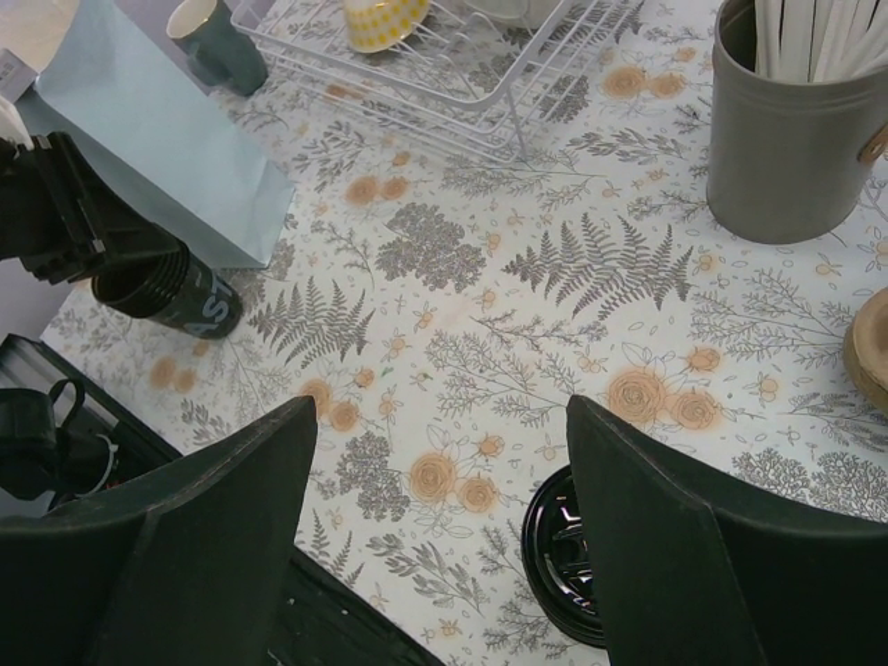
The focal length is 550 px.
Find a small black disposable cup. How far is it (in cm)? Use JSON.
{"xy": [174, 290], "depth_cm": 49.9}
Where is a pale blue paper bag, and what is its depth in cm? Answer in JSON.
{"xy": [158, 142], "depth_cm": 48.2}
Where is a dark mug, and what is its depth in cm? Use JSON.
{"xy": [224, 56], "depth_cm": 69.3}
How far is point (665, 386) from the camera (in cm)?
40.1
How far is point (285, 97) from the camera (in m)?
0.73
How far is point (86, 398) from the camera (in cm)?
64.1
